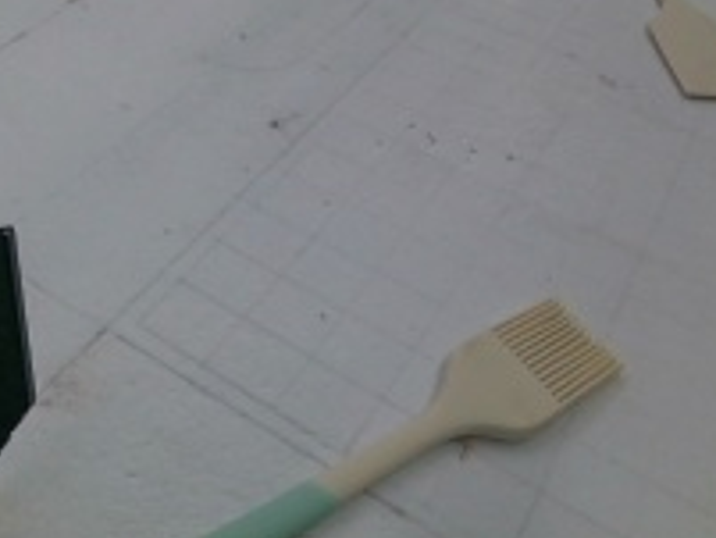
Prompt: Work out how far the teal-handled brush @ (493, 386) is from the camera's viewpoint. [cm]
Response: about 21.9 cm

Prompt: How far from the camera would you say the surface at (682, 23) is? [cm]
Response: about 36.6 cm

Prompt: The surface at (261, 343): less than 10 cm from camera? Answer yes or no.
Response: no

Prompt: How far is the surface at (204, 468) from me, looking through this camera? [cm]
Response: about 20.0 cm

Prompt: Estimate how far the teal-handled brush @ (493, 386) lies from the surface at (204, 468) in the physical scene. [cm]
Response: about 8.1 cm

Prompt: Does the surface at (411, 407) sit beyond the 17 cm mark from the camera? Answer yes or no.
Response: yes

